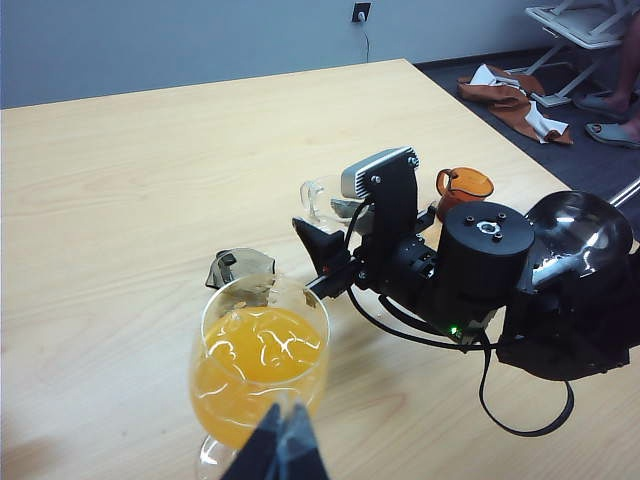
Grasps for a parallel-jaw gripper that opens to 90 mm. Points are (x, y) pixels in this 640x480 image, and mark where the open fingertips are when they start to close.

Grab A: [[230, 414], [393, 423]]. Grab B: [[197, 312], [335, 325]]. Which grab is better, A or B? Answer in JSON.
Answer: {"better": "B", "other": "finger_hits_object"}

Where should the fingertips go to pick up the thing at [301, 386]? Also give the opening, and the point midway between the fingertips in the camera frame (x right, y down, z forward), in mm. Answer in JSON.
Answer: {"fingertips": [[178, 359], [336, 375]], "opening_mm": 90, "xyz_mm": [-40, 73, 261]}

